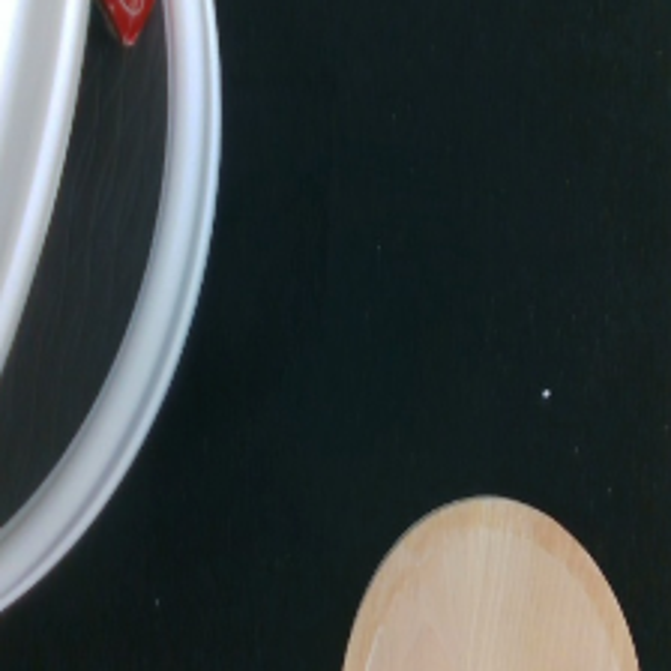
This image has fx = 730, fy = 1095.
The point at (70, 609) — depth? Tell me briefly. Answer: That's 303mm.
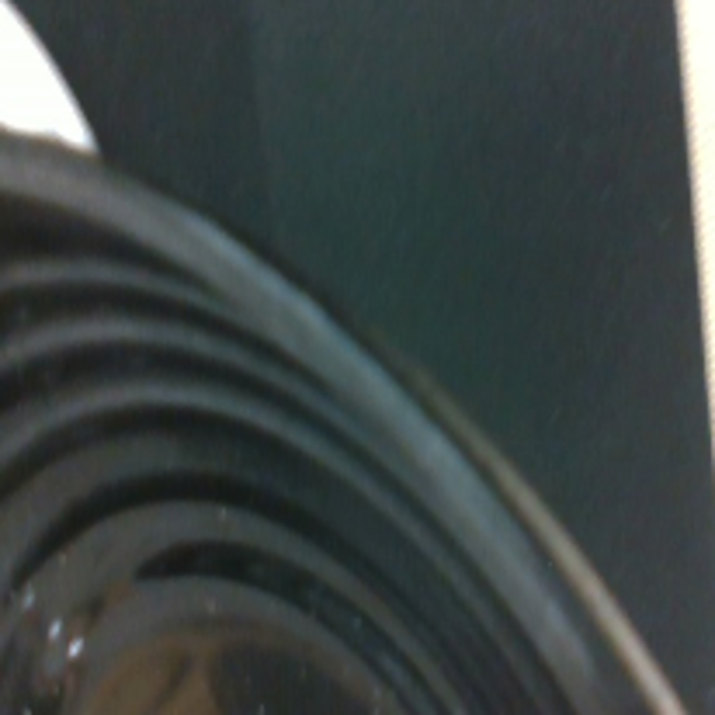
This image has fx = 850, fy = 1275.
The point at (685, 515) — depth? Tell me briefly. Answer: That's 287mm.
